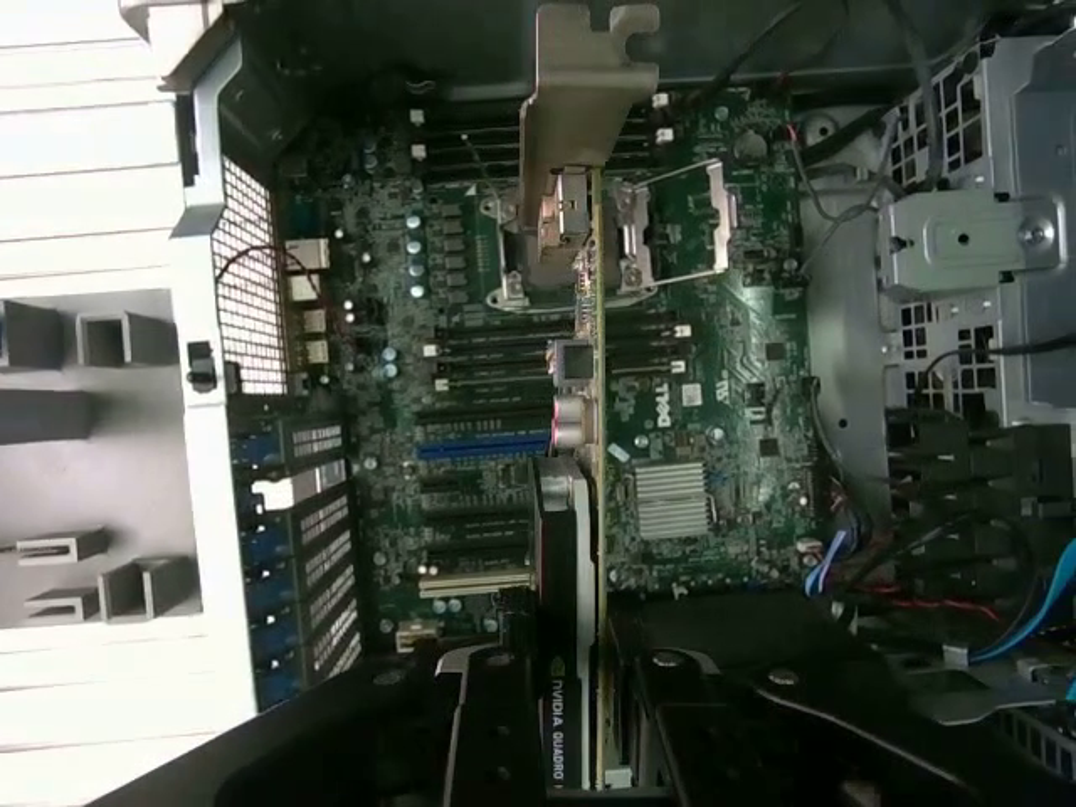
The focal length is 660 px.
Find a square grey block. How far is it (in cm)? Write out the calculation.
Location: (110, 340)
Opposite edges: (125, 313), (127, 365)
Size in the image = √((127 − 125)² + (365 − 313)²) = 52 px
Actual size ≈ 3.0 cm
Distance = focal length × actual size ÷ size in the image = 660 × 3.0 ÷ 52 = 38.1 cm
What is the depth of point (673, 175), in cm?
40.0
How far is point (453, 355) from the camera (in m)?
0.396
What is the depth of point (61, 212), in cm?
41.4
